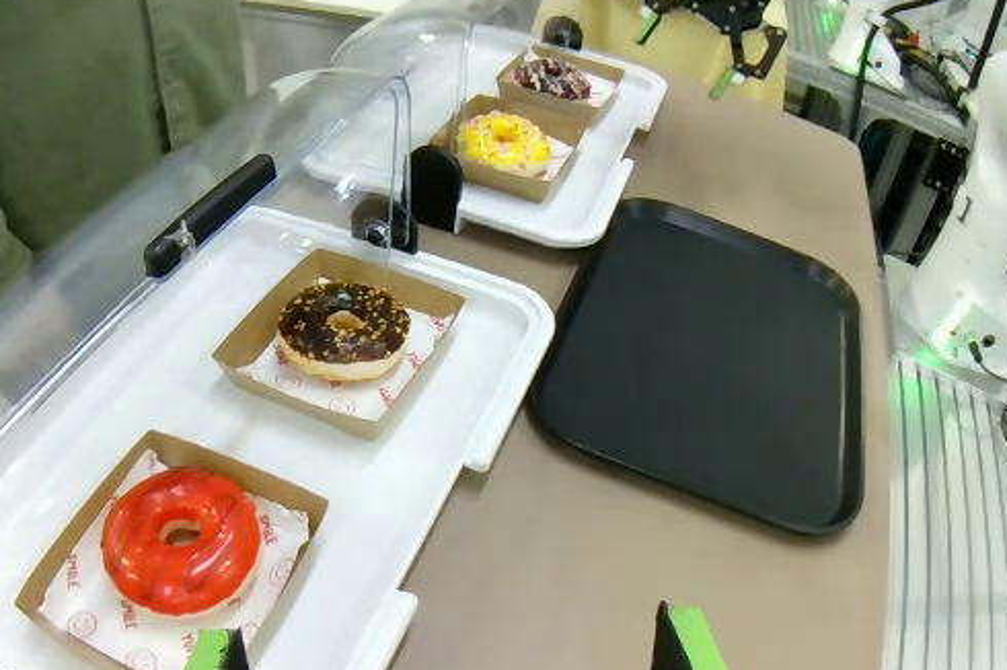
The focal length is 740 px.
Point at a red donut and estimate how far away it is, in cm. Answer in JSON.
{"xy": [169, 578], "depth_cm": 38.5}
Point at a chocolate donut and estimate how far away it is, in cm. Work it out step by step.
Position in the image: (342, 331)
Endpoints: (278, 331), (407, 331)
Apparent size = 407 − 278 = 129 px
Physical size ≈ 9.2 cm
Distance from the camera = focal length × physical size / apparent size = 740 × 9.2 / 129 = 52.8 cm
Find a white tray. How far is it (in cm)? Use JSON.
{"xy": [323, 654], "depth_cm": 39.7}
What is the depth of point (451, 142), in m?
0.683
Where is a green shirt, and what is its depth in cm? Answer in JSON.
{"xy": [5, 60], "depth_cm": 46.1}
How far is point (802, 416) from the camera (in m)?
0.533
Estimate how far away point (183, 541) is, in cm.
40.8
